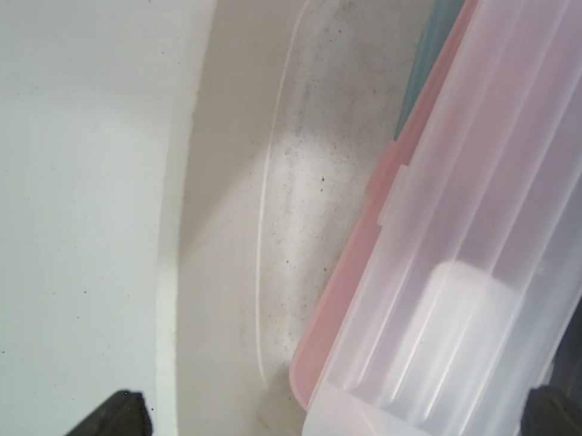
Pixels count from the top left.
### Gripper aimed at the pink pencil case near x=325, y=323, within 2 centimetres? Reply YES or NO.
NO.

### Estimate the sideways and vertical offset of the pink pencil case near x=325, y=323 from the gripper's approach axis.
0.6 centimetres left; 3.6 centimetres down.

